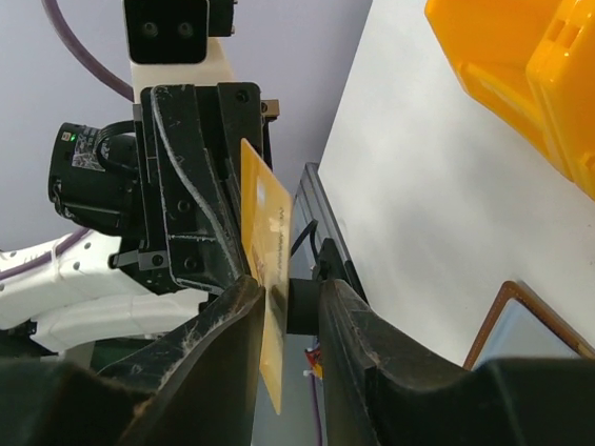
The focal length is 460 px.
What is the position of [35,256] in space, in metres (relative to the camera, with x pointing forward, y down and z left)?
(0.406, 0.030, 0.236)

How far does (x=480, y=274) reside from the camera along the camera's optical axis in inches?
11.94

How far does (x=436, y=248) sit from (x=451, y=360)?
0.282 ft

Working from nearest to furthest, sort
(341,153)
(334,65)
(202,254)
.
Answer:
(202,254)
(341,153)
(334,65)

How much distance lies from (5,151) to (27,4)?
0.700ft

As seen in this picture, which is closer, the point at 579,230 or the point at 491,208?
the point at 579,230

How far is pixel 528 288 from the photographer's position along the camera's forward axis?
26.4 centimetres

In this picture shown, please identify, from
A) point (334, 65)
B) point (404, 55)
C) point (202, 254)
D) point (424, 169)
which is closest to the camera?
point (202, 254)

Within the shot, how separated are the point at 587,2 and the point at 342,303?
0.446 ft

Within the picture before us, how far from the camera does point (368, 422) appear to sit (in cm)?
6.0

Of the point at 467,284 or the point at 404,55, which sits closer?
the point at 467,284

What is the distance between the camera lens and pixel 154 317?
1.520 ft

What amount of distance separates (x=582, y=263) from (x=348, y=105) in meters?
0.415

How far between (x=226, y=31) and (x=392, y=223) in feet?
0.817

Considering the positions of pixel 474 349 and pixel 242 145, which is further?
pixel 474 349

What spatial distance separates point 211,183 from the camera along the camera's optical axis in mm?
206

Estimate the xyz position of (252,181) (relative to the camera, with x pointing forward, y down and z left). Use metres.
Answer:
(0.156, -0.014, 0.015)

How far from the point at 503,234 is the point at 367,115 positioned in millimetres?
283

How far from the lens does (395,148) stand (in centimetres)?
44.8

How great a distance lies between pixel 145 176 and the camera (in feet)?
0.809

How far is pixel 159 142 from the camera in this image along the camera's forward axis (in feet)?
0.758

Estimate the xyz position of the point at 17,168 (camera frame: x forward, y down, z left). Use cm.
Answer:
(67.4, -8.1, 41.8)

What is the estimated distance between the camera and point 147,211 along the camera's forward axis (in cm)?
25.0
